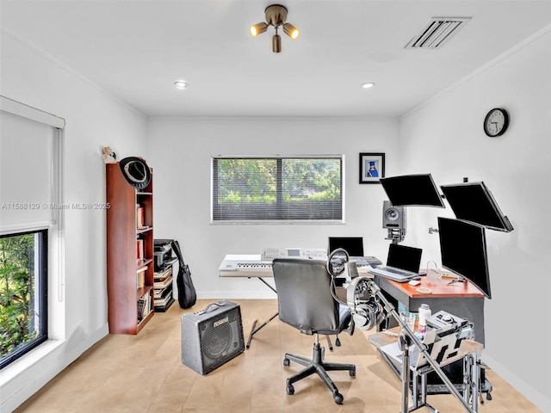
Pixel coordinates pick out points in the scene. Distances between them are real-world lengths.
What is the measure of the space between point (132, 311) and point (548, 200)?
3.62 m

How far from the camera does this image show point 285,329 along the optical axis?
10.6 feet

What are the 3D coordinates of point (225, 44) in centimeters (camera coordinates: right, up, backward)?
(-35, 113, -214)

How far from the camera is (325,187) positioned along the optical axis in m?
4.24

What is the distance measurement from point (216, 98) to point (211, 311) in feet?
7.15

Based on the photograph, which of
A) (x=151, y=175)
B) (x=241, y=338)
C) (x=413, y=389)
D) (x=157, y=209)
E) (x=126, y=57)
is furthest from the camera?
(x=157, y=209)

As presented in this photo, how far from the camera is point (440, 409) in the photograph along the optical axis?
206 centimetres

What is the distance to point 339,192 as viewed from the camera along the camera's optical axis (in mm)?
4250

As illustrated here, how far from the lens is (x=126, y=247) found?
10.3 ft

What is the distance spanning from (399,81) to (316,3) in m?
1.48

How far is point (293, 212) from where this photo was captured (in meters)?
4.22

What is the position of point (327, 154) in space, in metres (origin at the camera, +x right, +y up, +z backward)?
(0.71, 0.71, -4.14)

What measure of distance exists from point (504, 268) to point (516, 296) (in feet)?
0.73

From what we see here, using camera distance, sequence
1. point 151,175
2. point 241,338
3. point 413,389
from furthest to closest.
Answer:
point 151,175
point 241,338
point 413,389

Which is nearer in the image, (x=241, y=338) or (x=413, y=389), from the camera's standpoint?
(x=413, y=389)

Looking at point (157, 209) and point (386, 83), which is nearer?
point (386, 83)

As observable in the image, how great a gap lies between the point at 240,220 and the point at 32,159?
2410 mm

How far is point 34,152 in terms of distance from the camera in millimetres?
2254

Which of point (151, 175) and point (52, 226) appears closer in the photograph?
point (52, 226)

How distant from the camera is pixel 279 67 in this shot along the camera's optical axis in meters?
2.51

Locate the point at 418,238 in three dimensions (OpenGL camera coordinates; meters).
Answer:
(1.70, -0.38, -3.64)

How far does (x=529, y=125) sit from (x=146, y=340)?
369cm

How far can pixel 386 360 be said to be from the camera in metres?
2.59
